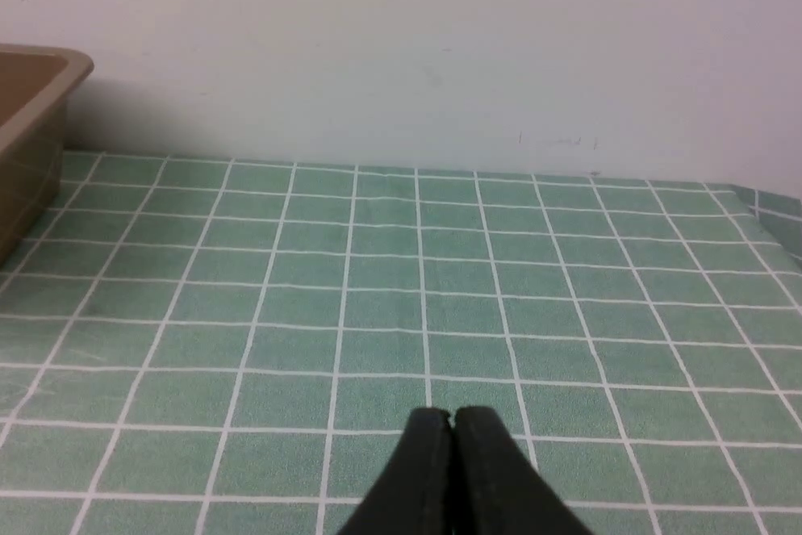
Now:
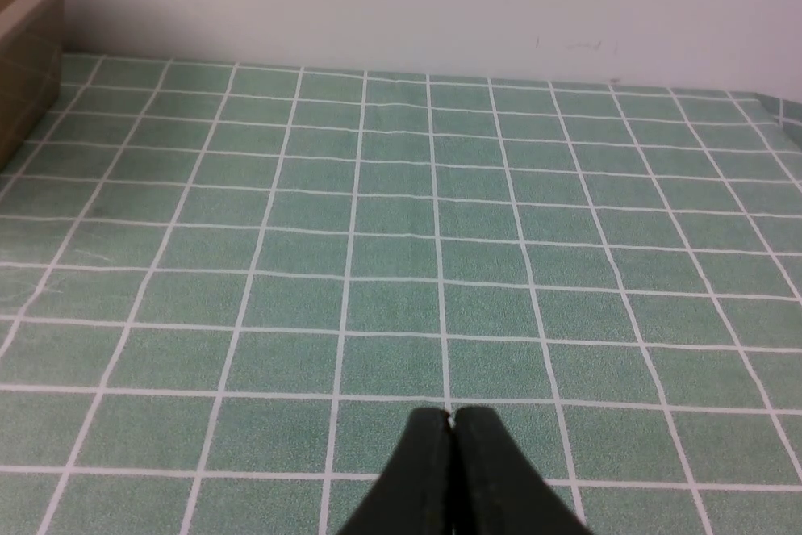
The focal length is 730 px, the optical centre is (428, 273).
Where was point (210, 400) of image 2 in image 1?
[197, 505]
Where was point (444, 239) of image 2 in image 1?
[431, 333]
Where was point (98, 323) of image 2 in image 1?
[88, 425]
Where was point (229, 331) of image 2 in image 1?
[218, 432]
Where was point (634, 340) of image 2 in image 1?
[618, 437]
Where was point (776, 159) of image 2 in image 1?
[752, 250]
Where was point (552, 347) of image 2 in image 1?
[537, 444]
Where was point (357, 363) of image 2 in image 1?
[344, 464]
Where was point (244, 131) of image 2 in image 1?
[238, 227]
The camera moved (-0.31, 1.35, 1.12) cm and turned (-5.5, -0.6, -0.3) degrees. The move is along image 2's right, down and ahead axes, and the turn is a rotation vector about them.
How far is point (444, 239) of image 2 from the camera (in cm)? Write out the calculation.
In image 1: (431, 333)
Lens distortion: small
Corrected for the turn = (431, 333) rotated by (5.5, 0.6, 0.3) degrees = (438, 263)
Disparity in y = 263 - 239 = 24 px
Pixels from centre = 263 - 273 = -10 px
Depth = (focal length · move down - pixels from centre · move ahead) / disparity = (730 · 1.35 - (-10) · 1.12) / 24 = (985.5 - (-11.2)) / 24 = 996.7 / 24 = 41.5 cm
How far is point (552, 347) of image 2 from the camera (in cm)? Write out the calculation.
In image 1: (537, 444)
Lens distortion: small
Corrected for the turn = (537, 444) rotated by (5.5, 0.6, 0.3) degrees = (542, 372)
Disparity in y = 372 - 347 = 25 px
Pixels from centre = 372 - 273 = 99 px
Depth = (focal length · move down - pixels from centre · move ahead) / disparity = (730 · 1.35 - 99 · 1.12) / 25 = (985.5 - 110.88) / 25 = 874.62 / 25 = 35.0 cm
